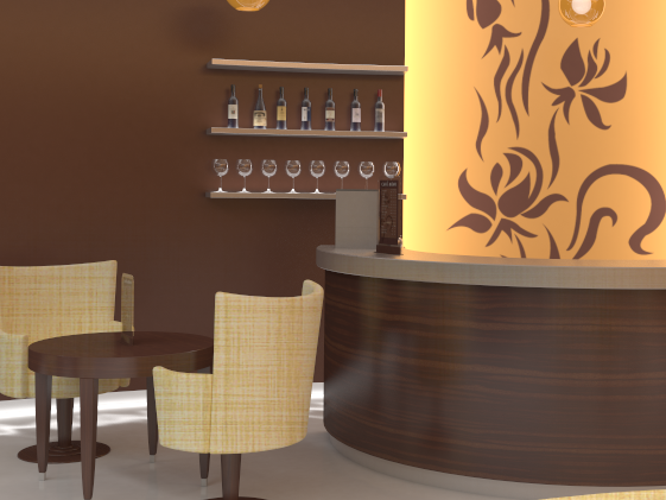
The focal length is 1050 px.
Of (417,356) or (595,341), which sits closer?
(595,341)

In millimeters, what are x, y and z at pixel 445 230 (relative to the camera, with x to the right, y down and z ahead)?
(871, -147, 8085)

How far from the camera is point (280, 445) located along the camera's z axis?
4.49m

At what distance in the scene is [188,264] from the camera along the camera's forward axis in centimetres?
715

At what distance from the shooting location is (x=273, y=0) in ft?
23.5

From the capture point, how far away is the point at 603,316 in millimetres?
4766

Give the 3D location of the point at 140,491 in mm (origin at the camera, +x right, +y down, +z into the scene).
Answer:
(-903, 1135, 5123)

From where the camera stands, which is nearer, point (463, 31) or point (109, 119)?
point (109, 119)

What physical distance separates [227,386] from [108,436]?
213 cm

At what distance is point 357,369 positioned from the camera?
18.0 ft

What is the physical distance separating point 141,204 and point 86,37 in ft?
3.72

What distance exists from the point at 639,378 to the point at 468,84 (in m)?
3.73

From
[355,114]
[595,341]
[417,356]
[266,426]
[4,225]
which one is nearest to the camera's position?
[266,426]

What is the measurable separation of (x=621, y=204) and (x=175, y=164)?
334 centimetres

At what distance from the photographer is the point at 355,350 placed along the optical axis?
5517 millimetres

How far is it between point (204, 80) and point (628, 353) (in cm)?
360

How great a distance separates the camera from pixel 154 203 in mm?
7061

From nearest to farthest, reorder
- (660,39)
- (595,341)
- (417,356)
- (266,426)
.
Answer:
(266,426) < (595,341) < (417,356) < (660,39)

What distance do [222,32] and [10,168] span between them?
64.3 inches

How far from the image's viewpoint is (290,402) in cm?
449

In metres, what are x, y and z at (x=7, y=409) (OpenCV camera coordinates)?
(-2.04, 1.00, 6.88)

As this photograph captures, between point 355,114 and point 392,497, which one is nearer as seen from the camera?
point 392,497

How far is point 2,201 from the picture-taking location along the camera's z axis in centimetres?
669
